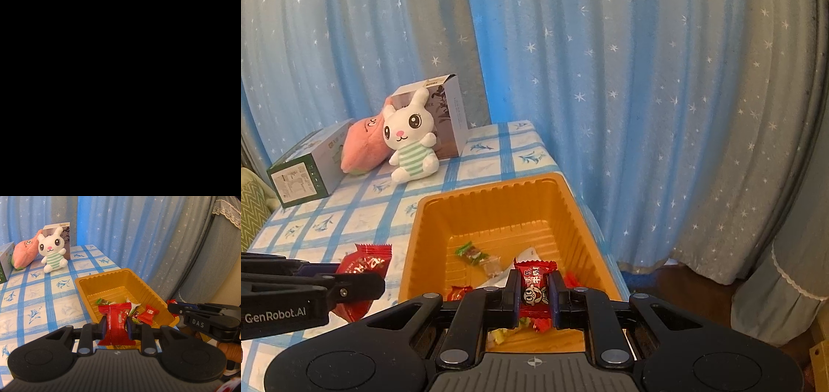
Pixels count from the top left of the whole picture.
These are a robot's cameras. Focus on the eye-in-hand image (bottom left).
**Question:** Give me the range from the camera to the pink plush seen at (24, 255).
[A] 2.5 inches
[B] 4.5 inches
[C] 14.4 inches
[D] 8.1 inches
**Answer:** [C]

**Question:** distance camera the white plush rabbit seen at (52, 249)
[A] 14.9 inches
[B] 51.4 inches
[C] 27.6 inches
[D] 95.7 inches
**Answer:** [A]

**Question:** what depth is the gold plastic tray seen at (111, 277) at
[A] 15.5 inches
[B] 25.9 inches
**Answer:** [A]

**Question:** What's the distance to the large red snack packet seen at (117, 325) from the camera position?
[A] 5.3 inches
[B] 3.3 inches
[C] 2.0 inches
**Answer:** [A]

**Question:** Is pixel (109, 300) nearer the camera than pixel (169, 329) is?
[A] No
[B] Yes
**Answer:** [A]

